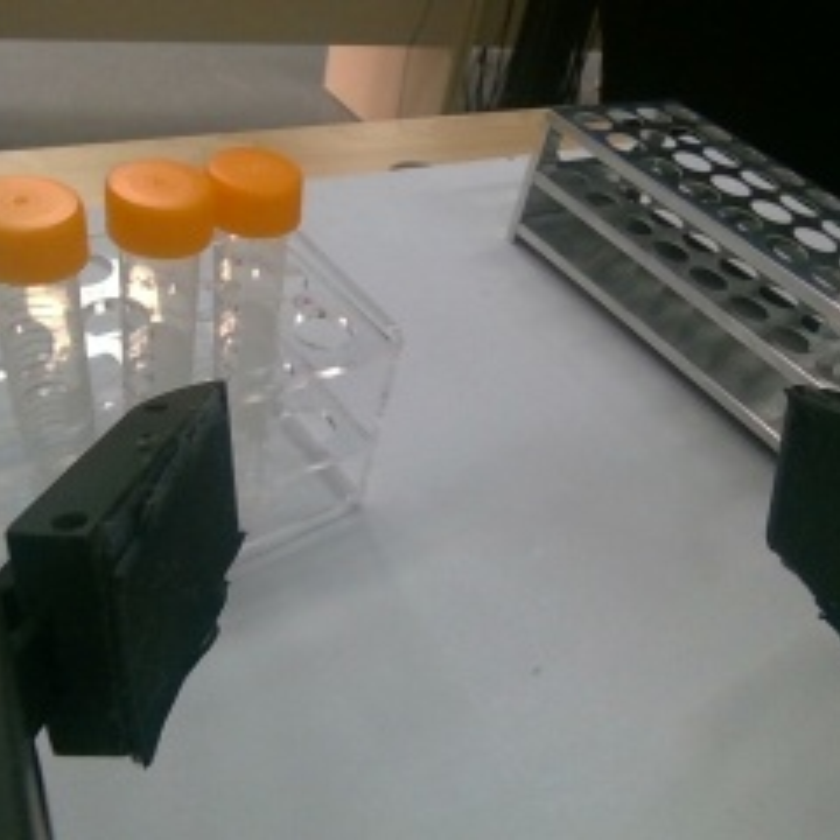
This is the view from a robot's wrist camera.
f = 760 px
<question>Would a gripper moving from the orange-capped tube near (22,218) to the smooth matt orange cap near (162,197) need to go rightward in the frame?</question>
<answer>yes</answer>
<question>Would denying that the orange-capped tube is to the left of the smooth matt orange cap near (162,197) be a mistake?</question>
<answer>yes</answer>
